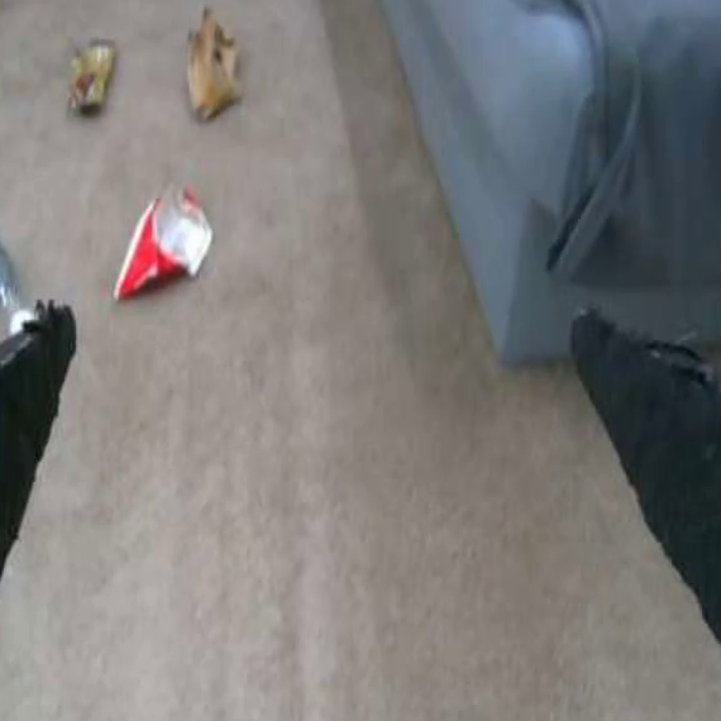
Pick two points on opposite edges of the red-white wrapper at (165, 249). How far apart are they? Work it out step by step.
Actual size ≈ 9.7 cm
Edges: (132, 237), (201, 262)
Size in pixels = √((201 - 132)² + (262 - 237)²) = 73 px
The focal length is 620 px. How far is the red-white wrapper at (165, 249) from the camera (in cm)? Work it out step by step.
Distance from the camera = focal length · actual size / size in pixels = 620 · 9.7 / 73 = 82.4 cm
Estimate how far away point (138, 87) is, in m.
1.110
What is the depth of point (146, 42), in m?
1.214
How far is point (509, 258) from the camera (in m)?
0.604
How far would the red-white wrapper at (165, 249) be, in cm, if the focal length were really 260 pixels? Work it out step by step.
Distance from the camera = focal length · actual size / size in pixels = 260 · 9.7 / 73 = 34.5 cm
